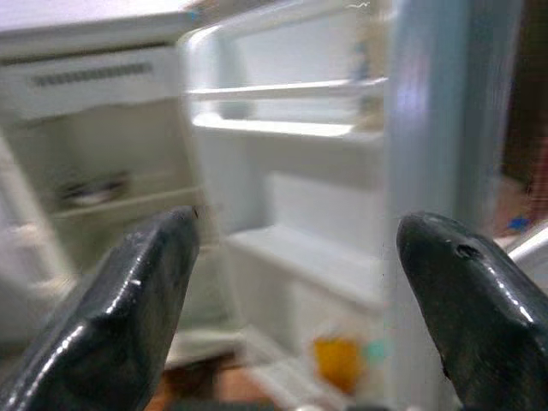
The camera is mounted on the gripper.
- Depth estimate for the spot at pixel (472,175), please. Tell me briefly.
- Around 29.2 cm.
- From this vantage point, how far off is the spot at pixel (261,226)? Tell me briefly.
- Looks like 55.3 cm.
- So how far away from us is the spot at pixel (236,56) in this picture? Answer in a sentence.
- The depth is 47.1 cm.
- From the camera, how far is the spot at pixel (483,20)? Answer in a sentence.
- It's 24.7 cm away.
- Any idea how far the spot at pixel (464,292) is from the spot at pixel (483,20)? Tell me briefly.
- Just about 25.8 cm.
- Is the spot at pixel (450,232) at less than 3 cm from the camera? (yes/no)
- No
